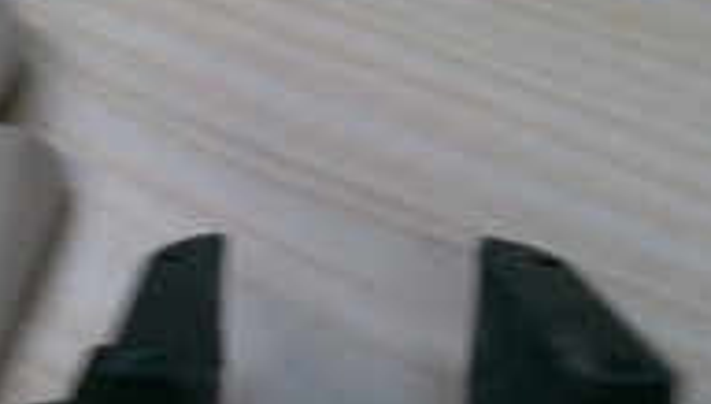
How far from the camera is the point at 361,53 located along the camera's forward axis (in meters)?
0.153

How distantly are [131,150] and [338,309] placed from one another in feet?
0.150

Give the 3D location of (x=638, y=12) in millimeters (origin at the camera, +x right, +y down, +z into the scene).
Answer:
(53, -36, 162)

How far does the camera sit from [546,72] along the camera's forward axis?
0.501ft

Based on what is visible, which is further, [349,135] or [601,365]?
[349,135]

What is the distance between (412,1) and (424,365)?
74 mm

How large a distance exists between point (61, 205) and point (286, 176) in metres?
0.038

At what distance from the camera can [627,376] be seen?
2.75 inches

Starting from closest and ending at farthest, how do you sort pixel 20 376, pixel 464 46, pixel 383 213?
1. pixel 20 376
2. pixel 383 213
3. pixel 464 46

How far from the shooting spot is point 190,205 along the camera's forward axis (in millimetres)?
132

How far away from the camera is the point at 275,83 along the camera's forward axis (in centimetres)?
14.7

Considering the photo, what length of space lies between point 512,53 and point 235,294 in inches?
2.77

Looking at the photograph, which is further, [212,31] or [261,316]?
[212,31]

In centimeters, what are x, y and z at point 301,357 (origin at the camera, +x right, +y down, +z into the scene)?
(-0.8, 2.3, 12.0)

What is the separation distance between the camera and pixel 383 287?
0.419ft

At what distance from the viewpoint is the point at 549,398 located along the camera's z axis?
0.075 m

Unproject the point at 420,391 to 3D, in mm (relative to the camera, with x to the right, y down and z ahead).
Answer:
(9, 28, 119)

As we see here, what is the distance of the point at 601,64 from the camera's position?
15.4cm

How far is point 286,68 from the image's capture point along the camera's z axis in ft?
0.489

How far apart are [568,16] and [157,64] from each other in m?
0.079

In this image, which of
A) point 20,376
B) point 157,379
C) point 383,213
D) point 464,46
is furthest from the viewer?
point 464,46

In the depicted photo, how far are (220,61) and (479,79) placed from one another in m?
0.048

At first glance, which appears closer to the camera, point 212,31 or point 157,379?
point 157,379
